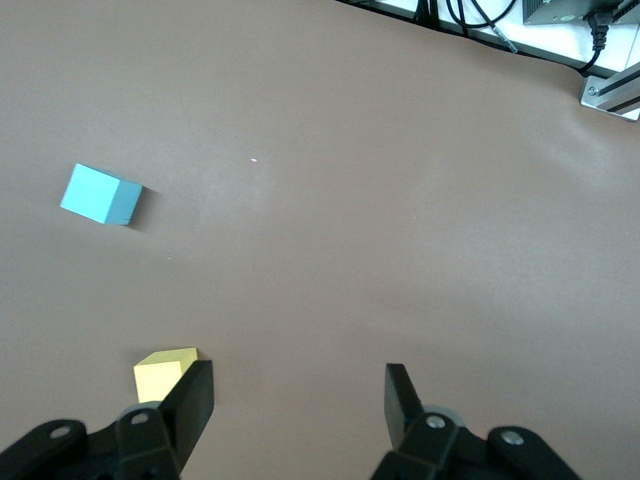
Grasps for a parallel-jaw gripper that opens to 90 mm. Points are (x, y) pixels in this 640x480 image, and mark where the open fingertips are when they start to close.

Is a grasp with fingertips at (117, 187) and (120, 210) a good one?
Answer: No

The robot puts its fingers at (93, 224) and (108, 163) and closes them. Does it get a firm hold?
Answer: Yes

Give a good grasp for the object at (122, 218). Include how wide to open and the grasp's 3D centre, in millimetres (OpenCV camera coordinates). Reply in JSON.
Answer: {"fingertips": [[99, 228], [112, 163]], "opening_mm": 87, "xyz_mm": [-286, -63, 506]}

